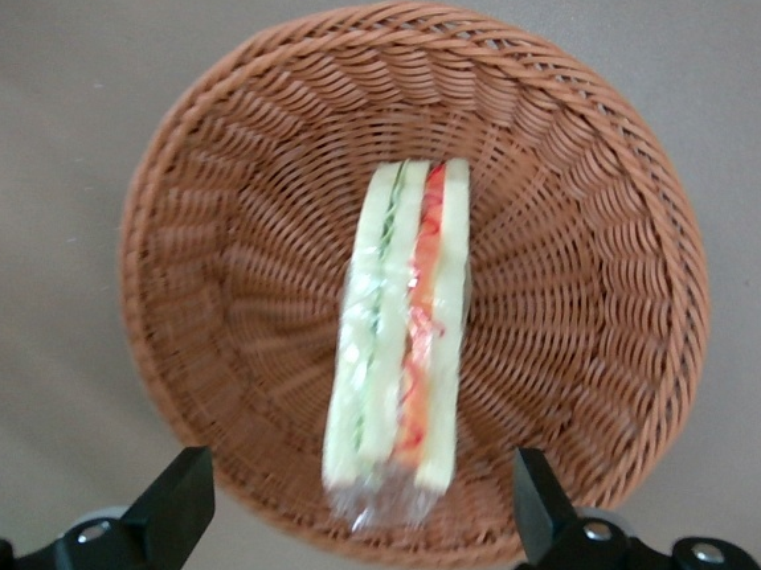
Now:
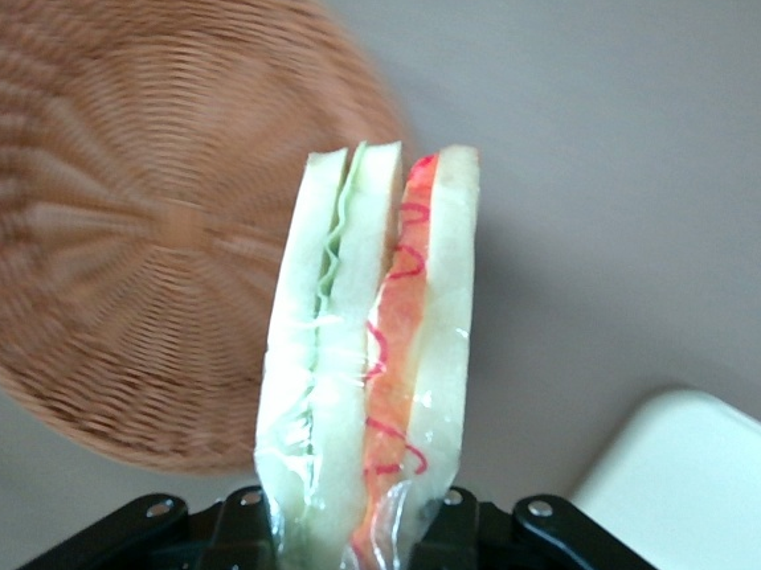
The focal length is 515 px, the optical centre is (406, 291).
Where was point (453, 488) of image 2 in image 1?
on the gripper
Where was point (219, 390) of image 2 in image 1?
hidden
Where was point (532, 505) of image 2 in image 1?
on the gripper
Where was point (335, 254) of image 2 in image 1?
moved
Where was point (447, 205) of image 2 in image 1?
moved
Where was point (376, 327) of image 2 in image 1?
moved
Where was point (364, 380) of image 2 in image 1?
moved
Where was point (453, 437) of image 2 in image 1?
moved
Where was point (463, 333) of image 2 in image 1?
moved
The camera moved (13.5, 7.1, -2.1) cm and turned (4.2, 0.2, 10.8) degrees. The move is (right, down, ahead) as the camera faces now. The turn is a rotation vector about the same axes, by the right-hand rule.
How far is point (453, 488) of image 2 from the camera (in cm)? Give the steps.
In image 1: it moves with the camera, so can't triangulate
Depth by eye ≈ 12.0 cm
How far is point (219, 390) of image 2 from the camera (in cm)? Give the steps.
In image 1: hidden, so can't triangulate
Depth by eye ≈ 33.8 cm
